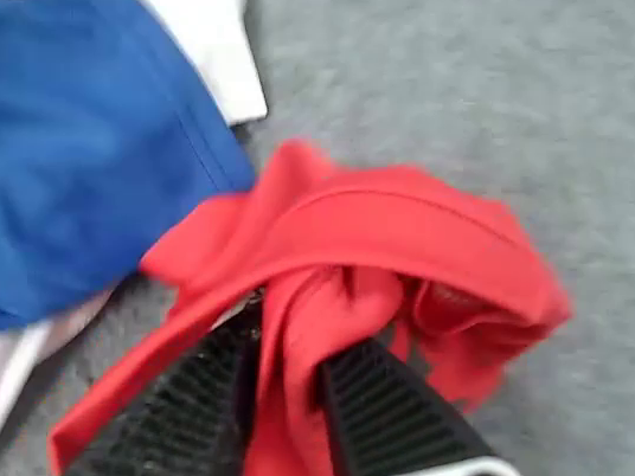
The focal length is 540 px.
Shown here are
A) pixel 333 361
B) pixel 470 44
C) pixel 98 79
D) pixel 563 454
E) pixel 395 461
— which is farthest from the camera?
pixel 470 44

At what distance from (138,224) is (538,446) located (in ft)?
0.633

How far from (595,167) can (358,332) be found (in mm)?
221

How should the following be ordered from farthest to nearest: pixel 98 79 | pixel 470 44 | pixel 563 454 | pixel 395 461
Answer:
pixel 470 44
pixel 563 454
pixel 98 79
pixel 395 461

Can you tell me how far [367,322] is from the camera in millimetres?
117

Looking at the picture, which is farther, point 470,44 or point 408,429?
point 470,44

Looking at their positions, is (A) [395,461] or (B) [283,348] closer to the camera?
(A) [395,461]

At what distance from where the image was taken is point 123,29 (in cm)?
21.0

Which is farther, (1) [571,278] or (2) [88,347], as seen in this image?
(1) [571,278]

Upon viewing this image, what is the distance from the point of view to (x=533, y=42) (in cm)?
29.3

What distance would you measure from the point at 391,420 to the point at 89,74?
17.2 centimetres

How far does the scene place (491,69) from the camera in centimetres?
28.4

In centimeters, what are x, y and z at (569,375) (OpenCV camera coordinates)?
(11.7, 6.4, 24.9)

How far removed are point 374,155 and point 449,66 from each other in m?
0.068

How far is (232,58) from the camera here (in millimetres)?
247

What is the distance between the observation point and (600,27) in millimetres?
304

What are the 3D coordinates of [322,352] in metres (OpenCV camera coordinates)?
(0.001, 0.024, 0.114)

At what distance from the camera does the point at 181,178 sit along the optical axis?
8.08 inches

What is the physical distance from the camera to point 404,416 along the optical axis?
0.094 m

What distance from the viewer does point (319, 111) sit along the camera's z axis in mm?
257

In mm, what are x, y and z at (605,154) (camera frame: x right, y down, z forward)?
(153, -44, 285)

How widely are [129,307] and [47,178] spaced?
0.198ft

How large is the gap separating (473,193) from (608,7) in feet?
0.488
